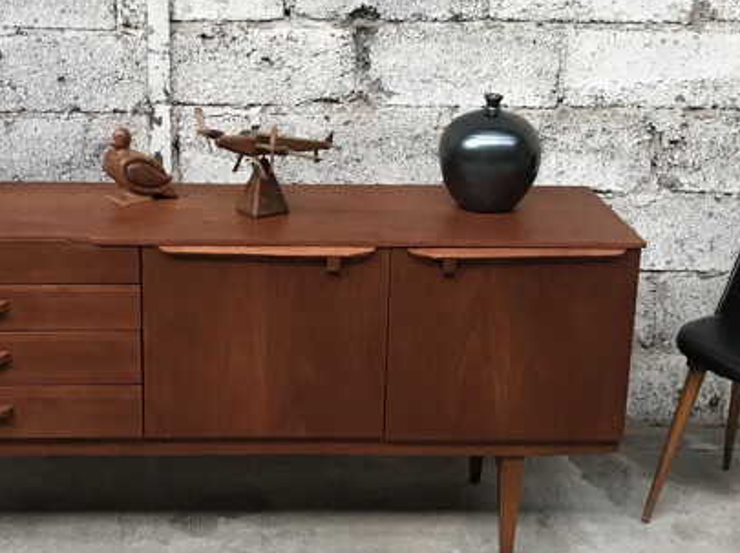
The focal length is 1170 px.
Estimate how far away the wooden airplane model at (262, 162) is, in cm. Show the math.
Endpoints: (201, 135), (333, 135)
True size ≈ 30.1 cm
Size in pixels = 333 − 201 = 132 px
Depth = focal length × true size ÷ size in pixels = 1170 × 30.1 ÷ 132 = 266.8 cm
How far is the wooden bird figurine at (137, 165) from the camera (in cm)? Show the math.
Endpoints: (124, 127), (124, 204)
True size ≈ 18.3 cm
Size in pixels = 204 − 127 = 77 px
Depth = focal length × true size ÷ size in pixels = 1170 × 18.3 ÷ 77 = 278.1 cm
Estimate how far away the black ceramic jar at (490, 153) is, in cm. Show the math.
Endpoints: (492, 92), (492, 214)
True size ≈ 27.7 cm
Size in pixels = 214 − 92 = 122 px
Depth = focal length × true size ÷ size in pixels = 1170 × 27.7 ÷ 122 = 265.6 cm
